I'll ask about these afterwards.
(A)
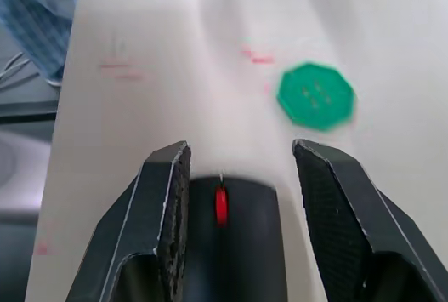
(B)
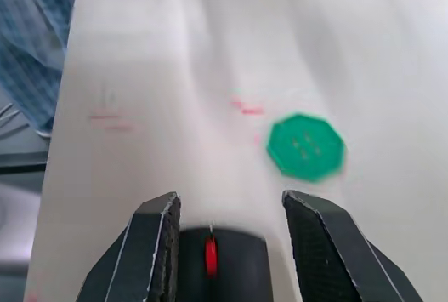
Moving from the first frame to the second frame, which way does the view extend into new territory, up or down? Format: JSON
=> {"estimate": "up"}
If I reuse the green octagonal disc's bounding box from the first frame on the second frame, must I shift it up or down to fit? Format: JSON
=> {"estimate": "down"}
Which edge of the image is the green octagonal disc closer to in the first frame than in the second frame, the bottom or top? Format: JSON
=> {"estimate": "top"}
